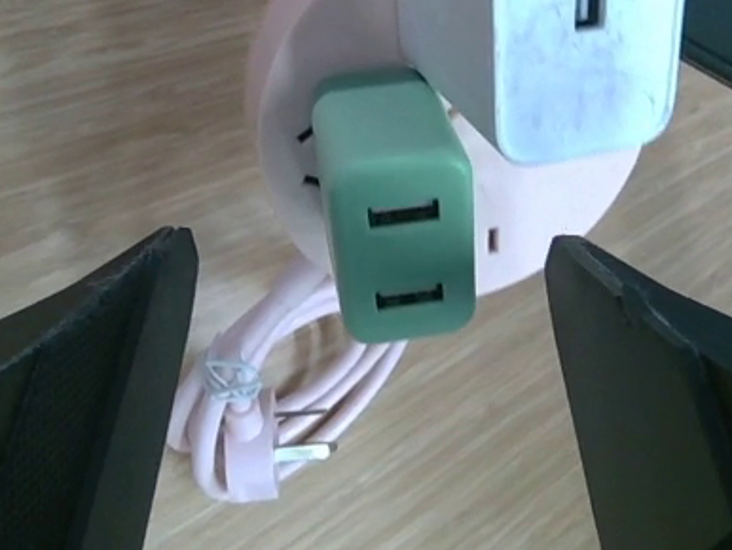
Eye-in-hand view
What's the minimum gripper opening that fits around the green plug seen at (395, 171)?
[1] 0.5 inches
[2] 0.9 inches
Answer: [2] 0.9 inches
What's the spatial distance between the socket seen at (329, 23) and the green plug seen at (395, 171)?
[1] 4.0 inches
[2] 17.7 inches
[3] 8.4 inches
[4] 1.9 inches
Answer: [4] 1.9 inches
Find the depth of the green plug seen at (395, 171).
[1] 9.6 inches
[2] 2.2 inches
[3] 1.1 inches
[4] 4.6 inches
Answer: [4] 4.6 inches
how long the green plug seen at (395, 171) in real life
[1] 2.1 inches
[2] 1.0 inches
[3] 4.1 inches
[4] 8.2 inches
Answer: [1] 2.1 inches
